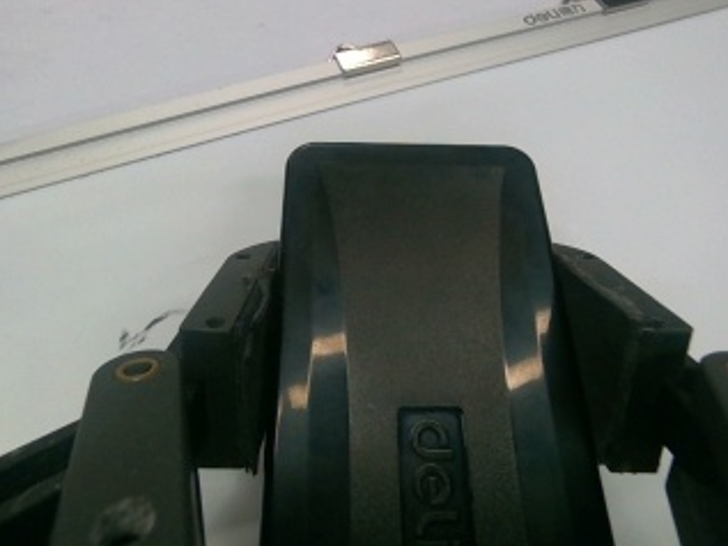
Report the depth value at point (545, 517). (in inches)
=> 2.6 inches.
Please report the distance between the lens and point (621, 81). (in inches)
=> That's 6.1 inches.
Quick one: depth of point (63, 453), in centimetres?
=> Close to 6.4 centimetres.
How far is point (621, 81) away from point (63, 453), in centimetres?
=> It's about 17.2 centimetres.
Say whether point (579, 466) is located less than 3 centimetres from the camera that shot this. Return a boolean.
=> false
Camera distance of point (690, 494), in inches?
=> Estimated at 2.5 inches.
